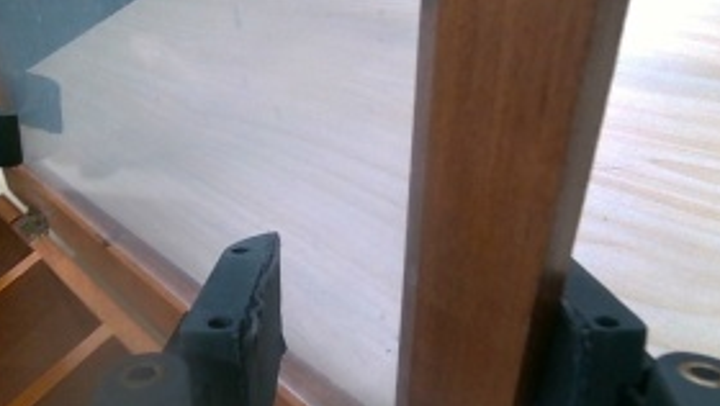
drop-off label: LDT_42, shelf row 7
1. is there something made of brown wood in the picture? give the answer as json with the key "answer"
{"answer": "yes"}
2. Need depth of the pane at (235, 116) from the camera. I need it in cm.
10.8 centimeters
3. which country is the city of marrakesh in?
morocco
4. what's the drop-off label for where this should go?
the drop-off label is LDT_42.
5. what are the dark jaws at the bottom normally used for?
gripping and holding things
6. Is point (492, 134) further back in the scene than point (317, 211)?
No
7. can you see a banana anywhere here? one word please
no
